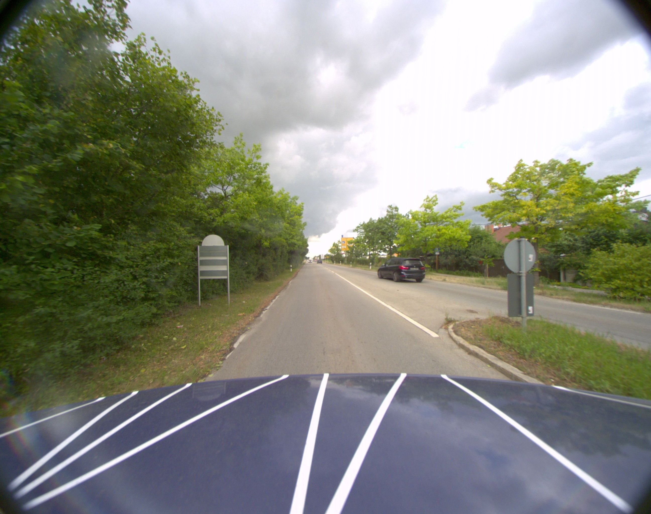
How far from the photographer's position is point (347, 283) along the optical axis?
15.6 meters

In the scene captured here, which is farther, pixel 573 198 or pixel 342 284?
pixel 342 284

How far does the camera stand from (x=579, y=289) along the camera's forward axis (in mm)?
13167

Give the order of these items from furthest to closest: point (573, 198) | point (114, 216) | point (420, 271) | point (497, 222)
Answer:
point (420, 271)
point (497, 222)
point (573, 198)
point (114, 216)

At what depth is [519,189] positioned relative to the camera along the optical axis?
10.3 metres

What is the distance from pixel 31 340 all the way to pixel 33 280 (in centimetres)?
77

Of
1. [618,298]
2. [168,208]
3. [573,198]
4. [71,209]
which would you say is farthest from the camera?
[573,198]

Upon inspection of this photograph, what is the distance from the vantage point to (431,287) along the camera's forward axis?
13.3 metres

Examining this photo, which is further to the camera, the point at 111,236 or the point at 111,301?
the point at 111,236

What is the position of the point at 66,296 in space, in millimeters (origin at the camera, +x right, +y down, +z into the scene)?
(-3111, 442, 2732)

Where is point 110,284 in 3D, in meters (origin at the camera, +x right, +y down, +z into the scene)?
(-3.40, 0.39, 3.59)

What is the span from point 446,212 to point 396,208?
919 cm

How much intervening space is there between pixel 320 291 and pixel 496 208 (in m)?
9.38

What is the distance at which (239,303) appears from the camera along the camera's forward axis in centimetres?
954

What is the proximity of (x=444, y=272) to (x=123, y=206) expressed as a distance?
28.1 metres

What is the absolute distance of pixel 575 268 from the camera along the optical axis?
1372 centimetres

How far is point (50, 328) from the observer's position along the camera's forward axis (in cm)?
259

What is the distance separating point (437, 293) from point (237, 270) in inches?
395

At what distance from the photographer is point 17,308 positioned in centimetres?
240

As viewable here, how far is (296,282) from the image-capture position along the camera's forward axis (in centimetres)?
1682

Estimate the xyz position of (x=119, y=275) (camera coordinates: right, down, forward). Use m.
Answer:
(-3.49, 0.27, 3.85)

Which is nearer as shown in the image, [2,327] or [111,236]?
[2,327]

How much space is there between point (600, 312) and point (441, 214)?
1333 cm
